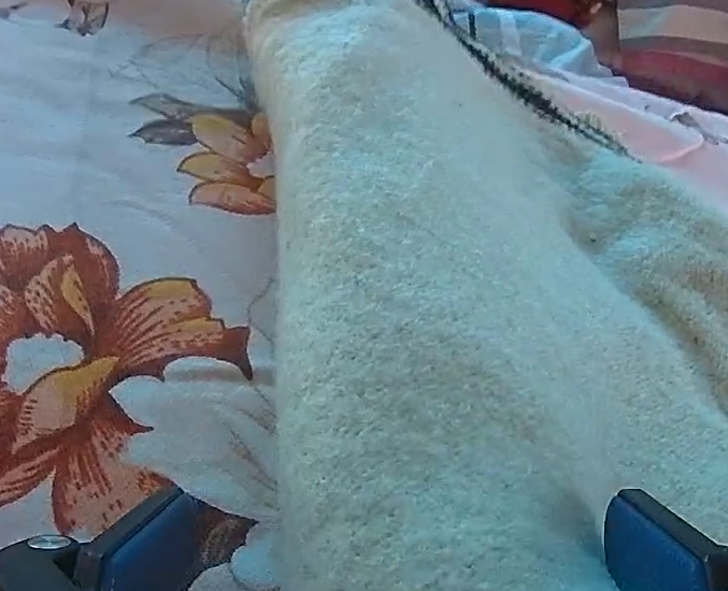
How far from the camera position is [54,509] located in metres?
0.154

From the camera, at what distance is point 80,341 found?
0.184m

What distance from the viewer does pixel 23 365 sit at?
173 mm

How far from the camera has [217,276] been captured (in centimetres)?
21.2

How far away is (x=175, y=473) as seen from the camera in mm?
170

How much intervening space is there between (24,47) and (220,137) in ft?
0.260

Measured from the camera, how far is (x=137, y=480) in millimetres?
165

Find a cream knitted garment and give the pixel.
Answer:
[456,320]

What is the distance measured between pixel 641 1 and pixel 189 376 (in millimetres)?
1243

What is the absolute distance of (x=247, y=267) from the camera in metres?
0.218

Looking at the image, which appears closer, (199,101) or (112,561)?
(112,561)

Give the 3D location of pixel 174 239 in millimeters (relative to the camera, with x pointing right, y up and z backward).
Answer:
(-52, 16, -217)

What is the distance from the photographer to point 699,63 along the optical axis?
1221 millimetres

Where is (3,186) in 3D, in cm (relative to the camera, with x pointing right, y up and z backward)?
(-10.0, 3.0, -20.6)

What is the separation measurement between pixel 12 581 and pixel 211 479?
8.6 centimetres

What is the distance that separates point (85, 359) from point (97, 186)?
0.203 feet
